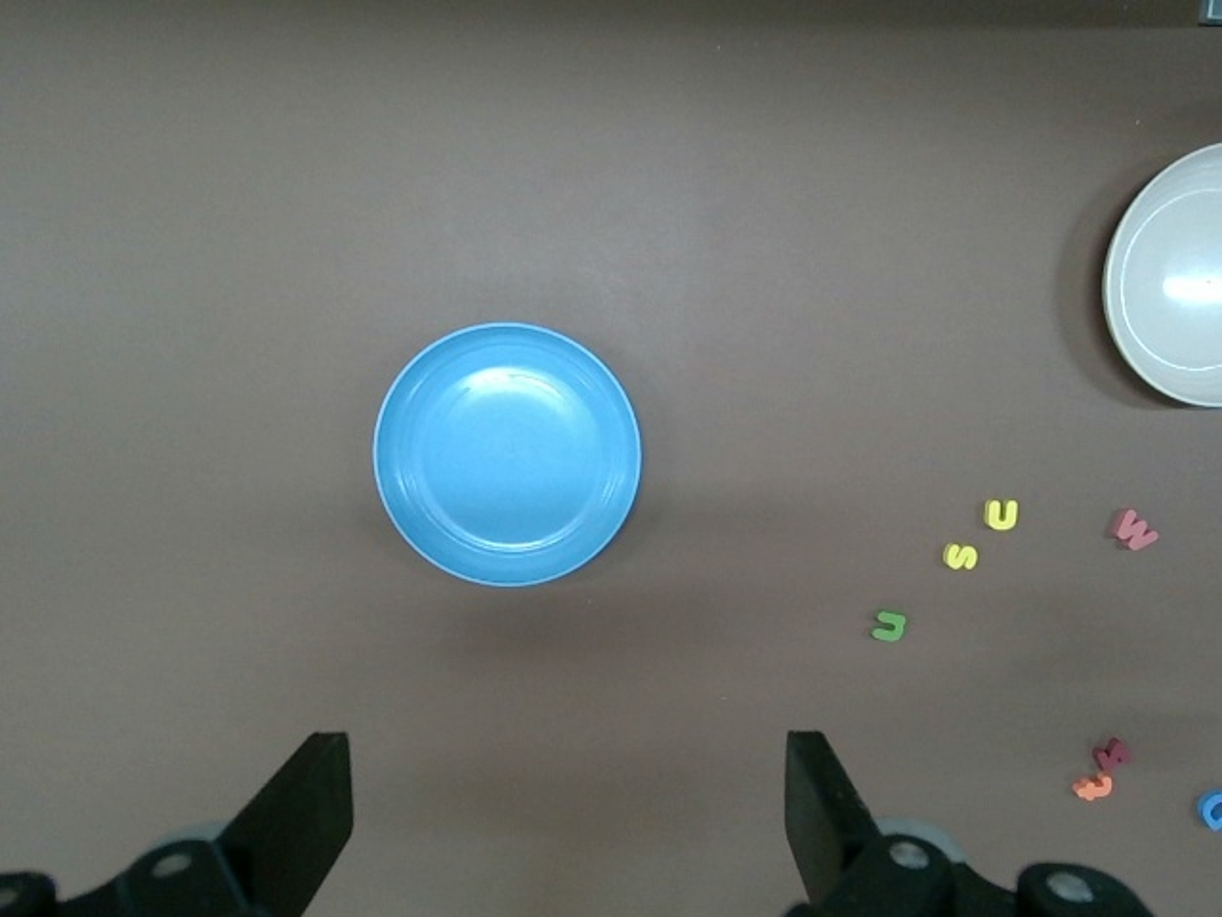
**Question:** How wide is the blue plate at pixel <510, 457> from the gripper's point of view, in centimetres?
**Answer:** 20

**Question:** Give me the direct distance from the blue plate at pixel <510, 457> to the beige plate at pixel <1169, 277>. (in centimetres)
**Answer:** 53

